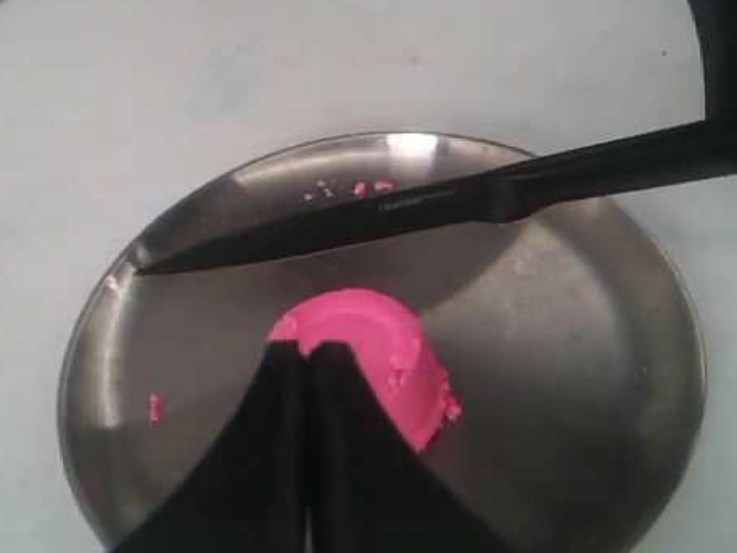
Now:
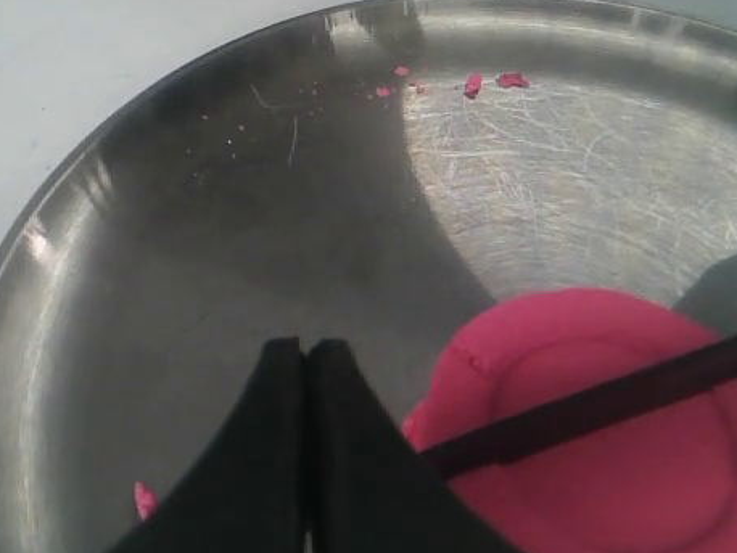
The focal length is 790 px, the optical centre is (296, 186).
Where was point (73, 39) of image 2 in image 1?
[144, 176]
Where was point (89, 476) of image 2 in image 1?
[130, 386]
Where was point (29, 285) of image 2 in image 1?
[109, 303]
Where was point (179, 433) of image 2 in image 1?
[173, 368]
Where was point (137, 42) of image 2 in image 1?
[179, 175]
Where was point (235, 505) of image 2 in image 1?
on the gripper
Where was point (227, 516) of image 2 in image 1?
on the gripper
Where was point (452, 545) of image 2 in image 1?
on the gripper
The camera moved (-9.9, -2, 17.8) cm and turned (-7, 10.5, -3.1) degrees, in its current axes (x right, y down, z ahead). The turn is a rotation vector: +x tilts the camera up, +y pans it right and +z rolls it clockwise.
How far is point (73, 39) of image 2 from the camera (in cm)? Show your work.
In image 1: (144, 176)
Lens distortion: small
Without the rotation = (144, 176) rotated by (7, -10.5, 3.1) degrees = (-12, 62)
Disparity in x = -12 - 73 = -85 px
Pixels from centre = -12 - 296 = -308 px
Depth = (focal length * move right - pixels from centre * move ahead) / disparity = (790 * (-9.9) - (-308) * 17.8) / (-85) = (-7821 - (-5482.4)) / (-85) = -2338.6 / (-85) = 27.5 cm
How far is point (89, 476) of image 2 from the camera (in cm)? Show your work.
In image 1: (130, 386)
Lens distortion: small
Without the rotation = (130, 386) rotated by (7, -10.5, 3.1) degrees = (-32, 281)
Disparity in y = 281 - 476 = -195 px
Pixels from centre = 281 - 186 = 95 px
Depth = (focal length * move down - pixels from centre * move ahead) / disparity = (790 * (-2) - 95 * 17.8) / (-195) = (-1580 - 1691) / (-195) = -3271 / (-195) = 16.8 cm
